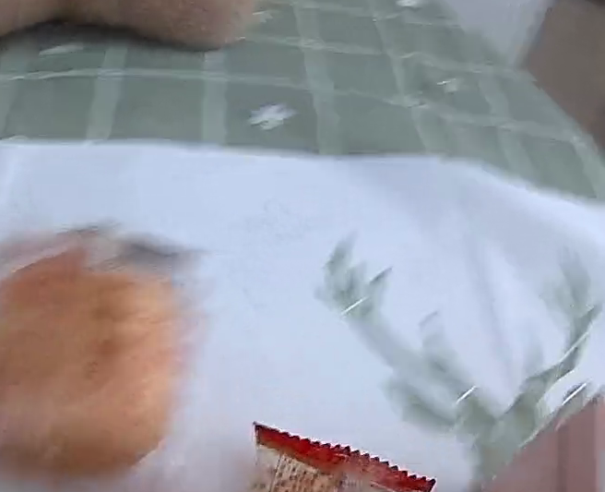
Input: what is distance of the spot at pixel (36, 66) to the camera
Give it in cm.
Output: 30.4
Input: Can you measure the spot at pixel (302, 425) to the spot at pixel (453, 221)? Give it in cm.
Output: 11.8
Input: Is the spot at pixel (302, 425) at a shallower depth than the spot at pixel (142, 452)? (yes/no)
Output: No.
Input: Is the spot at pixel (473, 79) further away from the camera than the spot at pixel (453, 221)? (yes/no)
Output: Yes.
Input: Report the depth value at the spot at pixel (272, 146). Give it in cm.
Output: 29.1
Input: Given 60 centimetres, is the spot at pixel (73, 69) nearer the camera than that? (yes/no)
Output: Yes.
